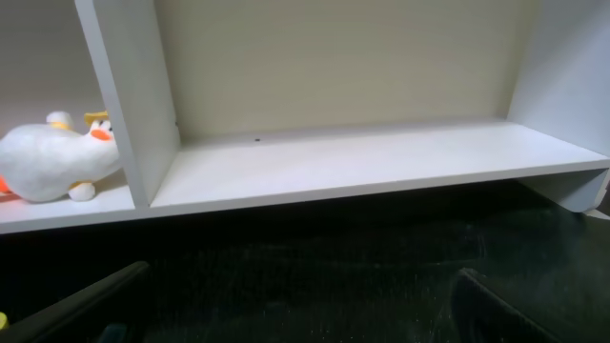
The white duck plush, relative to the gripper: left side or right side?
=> Easy: left.
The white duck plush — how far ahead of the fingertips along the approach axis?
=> It's 17.9 cm.
